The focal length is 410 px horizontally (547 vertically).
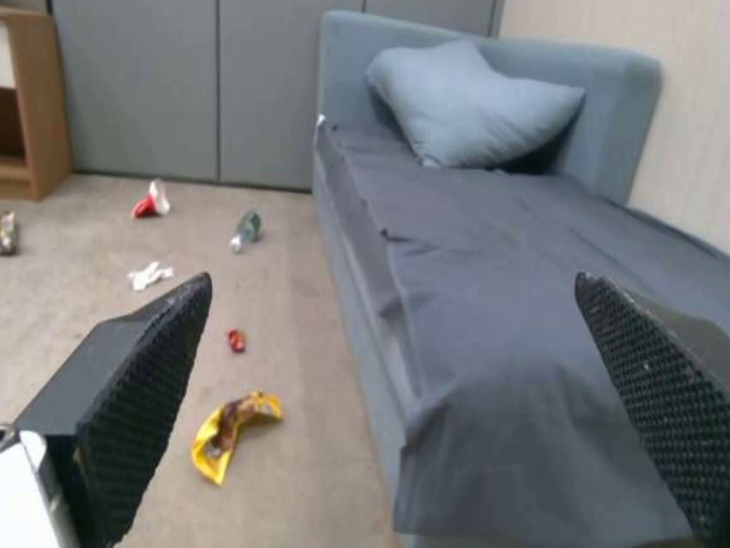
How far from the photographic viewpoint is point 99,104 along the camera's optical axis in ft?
4.927

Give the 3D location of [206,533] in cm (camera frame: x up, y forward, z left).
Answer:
(-26.5, 55.0, 21.5)

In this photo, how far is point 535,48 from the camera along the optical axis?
1278 millimetres

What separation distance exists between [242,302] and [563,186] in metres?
0.858

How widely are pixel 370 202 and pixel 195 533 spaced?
0.478 meters

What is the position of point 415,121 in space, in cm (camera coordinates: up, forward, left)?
(30.6, 111.7, -13.3)

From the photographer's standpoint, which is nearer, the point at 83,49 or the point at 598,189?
the point at 598,189

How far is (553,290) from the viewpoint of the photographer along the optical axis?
1.930ft

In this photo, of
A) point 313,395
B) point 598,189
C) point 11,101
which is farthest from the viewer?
point 11,101

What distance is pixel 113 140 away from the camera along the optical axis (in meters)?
1.557

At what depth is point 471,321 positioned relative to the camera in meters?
0.487

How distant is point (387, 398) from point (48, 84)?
56.70 inches

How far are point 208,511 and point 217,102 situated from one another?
1310 millimetres

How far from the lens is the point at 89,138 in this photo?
1.534m

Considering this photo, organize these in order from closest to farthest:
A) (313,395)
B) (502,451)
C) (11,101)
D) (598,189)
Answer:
1. (502,451)
2. (313,395)
3. (598,189)
4. (11,101)

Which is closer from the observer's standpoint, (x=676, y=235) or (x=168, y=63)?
(x=676, y=235)

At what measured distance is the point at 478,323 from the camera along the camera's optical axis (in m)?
0.486

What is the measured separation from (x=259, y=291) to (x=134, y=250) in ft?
1.333

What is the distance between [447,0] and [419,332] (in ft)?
4.842

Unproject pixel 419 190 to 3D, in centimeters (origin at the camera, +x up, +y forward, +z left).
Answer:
(12.9, 86.3, -11.1)

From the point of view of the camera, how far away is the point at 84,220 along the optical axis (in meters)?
1.277

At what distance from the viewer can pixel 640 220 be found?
951 millimetres

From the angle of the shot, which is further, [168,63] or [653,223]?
[168,63]
